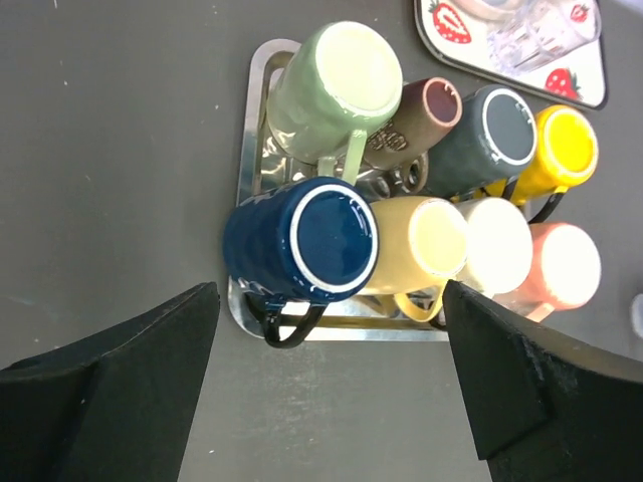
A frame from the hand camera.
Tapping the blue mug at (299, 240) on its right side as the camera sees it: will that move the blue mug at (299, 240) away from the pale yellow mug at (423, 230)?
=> yes
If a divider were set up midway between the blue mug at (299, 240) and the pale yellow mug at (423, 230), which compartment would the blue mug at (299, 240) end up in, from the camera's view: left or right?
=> left
